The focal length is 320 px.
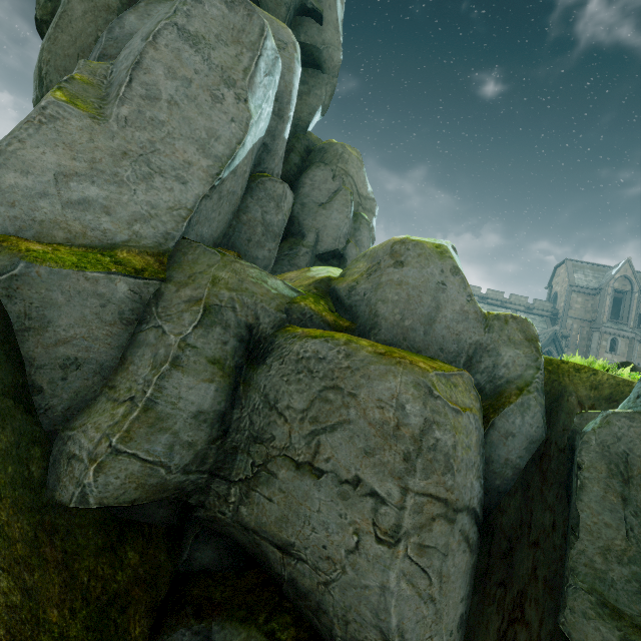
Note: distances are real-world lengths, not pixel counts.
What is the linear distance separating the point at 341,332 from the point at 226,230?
5225mm

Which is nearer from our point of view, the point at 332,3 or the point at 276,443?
the point at 276,443

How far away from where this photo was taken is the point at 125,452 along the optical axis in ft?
14.9

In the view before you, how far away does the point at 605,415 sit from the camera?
15.5 feet

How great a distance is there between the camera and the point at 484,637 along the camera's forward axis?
4980 mm

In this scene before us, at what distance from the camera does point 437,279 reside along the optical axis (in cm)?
669

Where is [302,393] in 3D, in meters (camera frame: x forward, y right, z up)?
(5.53, -0.30, -1.25)

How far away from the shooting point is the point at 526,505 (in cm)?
564

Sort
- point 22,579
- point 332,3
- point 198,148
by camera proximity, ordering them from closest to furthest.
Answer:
point 22,579, point 198,148, point 332,3

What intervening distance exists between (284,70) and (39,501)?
43.0ft

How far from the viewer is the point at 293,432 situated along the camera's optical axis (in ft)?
17.8

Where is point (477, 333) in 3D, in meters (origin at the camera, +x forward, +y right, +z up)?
(6.76, 3.30, -0.26)

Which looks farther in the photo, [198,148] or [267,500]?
[198,148]

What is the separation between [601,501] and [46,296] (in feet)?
28.6

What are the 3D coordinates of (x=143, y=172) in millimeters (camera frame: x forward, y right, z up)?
(6926, -3820, 3192)

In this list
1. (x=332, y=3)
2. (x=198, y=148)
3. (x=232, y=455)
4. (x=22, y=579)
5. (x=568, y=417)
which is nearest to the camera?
(x=22, y=579)

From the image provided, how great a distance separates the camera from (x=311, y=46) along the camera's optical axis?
44.5ft

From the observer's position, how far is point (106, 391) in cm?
535

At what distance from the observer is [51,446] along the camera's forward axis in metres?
5.01

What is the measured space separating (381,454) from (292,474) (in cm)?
157

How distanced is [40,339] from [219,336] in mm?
2749

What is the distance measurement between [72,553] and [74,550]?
0.05 meters

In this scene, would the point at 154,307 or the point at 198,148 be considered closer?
the point at 154,307
